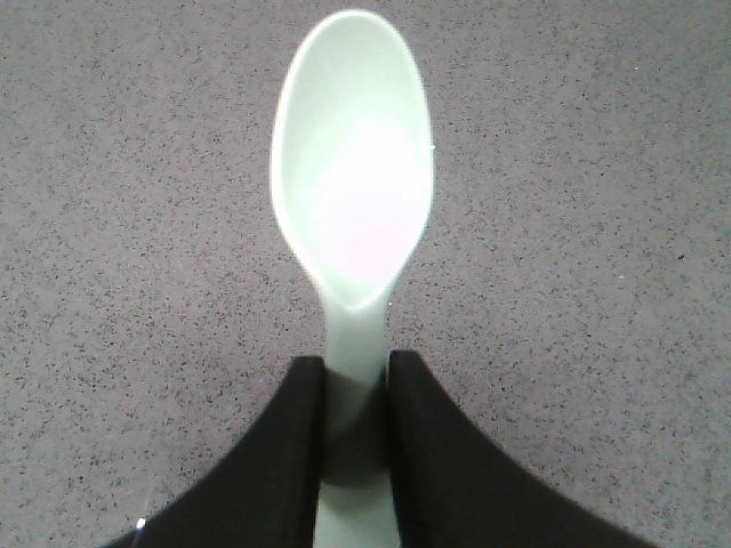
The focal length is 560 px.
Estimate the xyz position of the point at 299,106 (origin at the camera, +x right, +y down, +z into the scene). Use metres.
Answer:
(-0.014, -0.037, 0.144)

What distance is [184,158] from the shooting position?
468 mm

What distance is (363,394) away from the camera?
11.4 centimetres

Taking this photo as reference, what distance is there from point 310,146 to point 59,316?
1.098 feet

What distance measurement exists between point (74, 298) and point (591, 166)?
0.422m

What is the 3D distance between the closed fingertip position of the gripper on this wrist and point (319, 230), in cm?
4.0

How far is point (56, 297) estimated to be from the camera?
0.413m

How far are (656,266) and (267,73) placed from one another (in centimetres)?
36.2

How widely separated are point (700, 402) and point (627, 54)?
1.053 feet

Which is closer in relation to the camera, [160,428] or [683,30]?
[160,428]

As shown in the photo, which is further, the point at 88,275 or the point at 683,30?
the point at 683,30

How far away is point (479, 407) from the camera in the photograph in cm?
39.4

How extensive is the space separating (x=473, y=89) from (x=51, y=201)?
1.200 feet

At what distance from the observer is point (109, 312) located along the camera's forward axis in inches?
16.16

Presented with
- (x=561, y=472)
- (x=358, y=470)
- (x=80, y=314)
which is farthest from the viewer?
(x=80, y=314)

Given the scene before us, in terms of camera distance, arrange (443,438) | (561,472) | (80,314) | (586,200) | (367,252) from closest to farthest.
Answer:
(443,438), (367,252), (561,472), (80,314), (586,200)

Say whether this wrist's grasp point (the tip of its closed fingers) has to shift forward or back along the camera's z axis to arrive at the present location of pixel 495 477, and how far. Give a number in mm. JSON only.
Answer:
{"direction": "back", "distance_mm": 46}

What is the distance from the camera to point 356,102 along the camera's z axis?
15.2 centimetres

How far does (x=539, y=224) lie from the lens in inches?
17.94

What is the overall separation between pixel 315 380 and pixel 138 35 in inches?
20.04

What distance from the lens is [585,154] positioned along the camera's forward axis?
486mm

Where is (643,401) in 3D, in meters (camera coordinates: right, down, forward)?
(0.203, 0.106, 0.400)

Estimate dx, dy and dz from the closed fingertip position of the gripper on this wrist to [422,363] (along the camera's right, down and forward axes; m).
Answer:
(0.015, -0.005, 0.004)

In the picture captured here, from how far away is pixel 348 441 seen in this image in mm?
111

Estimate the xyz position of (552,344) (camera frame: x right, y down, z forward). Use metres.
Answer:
(0.145, 0.069, 0.414)

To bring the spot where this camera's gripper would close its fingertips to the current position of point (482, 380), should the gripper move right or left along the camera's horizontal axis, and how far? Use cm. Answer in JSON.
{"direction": "right", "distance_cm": 9.1}

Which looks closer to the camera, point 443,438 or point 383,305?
point 443,438
